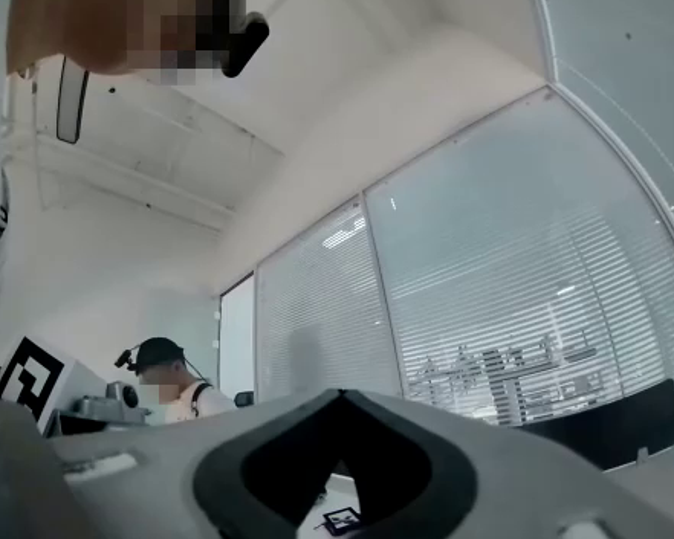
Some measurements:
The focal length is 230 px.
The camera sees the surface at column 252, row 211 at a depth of 106 in.
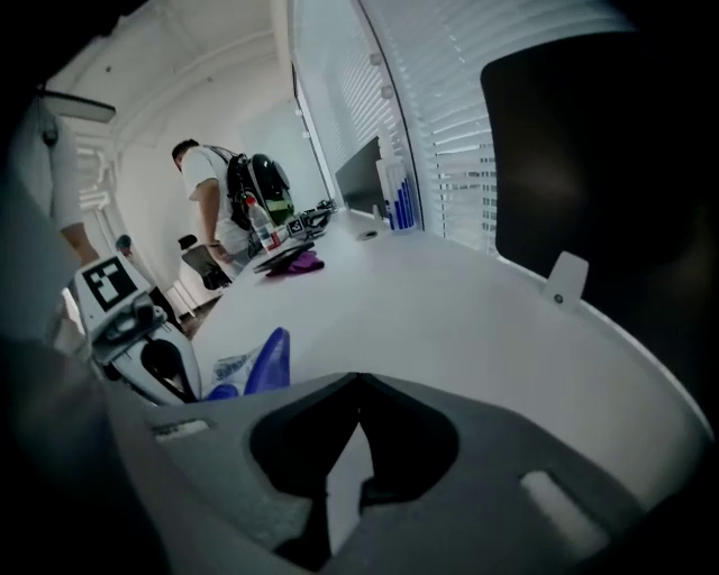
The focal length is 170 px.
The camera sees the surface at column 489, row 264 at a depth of 9 in.
